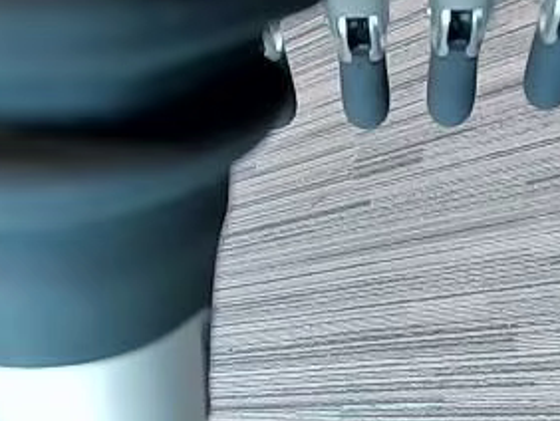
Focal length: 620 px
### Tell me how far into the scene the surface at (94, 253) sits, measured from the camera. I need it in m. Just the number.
0.055

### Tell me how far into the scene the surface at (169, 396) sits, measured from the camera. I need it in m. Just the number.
0.068

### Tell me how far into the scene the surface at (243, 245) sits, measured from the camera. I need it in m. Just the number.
0.987

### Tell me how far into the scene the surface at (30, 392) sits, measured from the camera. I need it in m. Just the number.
0.063

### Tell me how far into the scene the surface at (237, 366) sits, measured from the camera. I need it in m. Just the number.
0.914

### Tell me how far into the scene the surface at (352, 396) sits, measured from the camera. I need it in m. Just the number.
0.778

